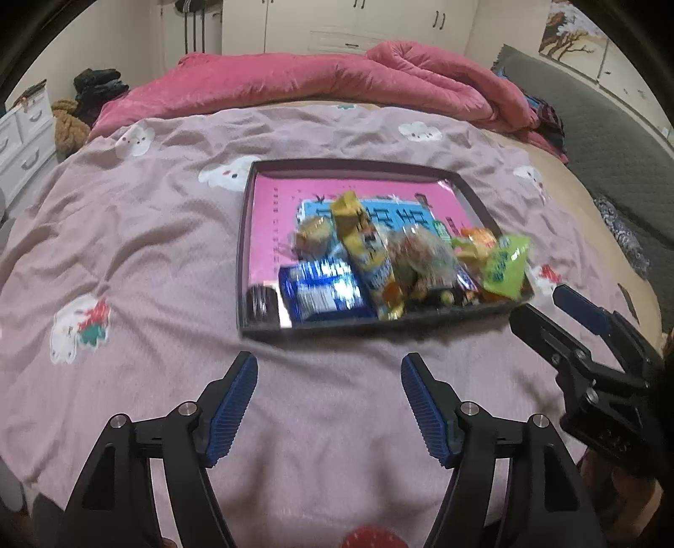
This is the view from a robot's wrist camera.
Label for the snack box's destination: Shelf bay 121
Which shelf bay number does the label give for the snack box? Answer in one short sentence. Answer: The snack box should go to shelf bay 121.
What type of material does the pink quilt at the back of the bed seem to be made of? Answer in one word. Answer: Fabric
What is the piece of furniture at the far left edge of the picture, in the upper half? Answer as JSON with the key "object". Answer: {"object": "white chest of drawers"}
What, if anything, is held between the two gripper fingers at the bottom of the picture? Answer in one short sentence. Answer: The gripper fingers are not holding anything.
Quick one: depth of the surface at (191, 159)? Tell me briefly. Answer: It's about 31.7 centimetres away.
